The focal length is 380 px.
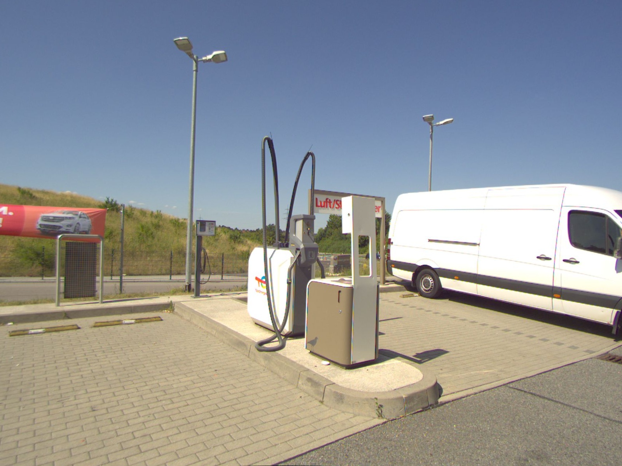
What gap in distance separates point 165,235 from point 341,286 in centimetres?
3250

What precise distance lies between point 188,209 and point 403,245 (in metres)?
5.60

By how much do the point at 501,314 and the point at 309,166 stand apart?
514 centimetres

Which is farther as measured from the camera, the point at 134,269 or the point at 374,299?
the point at 134,269

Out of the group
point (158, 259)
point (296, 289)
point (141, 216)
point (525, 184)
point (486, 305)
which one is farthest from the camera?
point (141, 216)

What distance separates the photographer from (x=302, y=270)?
16.0 feet

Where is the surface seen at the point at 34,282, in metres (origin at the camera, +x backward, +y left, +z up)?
(-13.25, 10.02, -1.74)

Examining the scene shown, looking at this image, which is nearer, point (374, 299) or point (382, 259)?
point (374, 299)

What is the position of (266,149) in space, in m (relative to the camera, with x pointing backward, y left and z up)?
(-5.06, 0.59, 1.07)

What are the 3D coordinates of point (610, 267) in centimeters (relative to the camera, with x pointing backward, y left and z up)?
(-641, -477, -54)

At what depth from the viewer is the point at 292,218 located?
15.8 feet

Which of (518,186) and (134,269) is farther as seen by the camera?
(134,269)

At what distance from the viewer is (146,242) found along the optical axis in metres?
30.4

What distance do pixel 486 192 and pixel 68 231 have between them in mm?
8756

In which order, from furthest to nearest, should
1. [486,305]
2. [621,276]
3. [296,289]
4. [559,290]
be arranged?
[486,305], [559,290], [621,276], [296,289]

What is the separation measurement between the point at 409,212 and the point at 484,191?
2.10 meters

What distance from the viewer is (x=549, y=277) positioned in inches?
283

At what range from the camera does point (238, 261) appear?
1394 inches

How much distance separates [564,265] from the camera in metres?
6.98

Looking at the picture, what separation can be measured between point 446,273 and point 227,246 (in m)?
31.7

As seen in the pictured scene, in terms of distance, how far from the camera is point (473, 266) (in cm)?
849

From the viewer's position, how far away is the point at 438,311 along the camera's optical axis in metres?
7.89

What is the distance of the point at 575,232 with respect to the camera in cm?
718
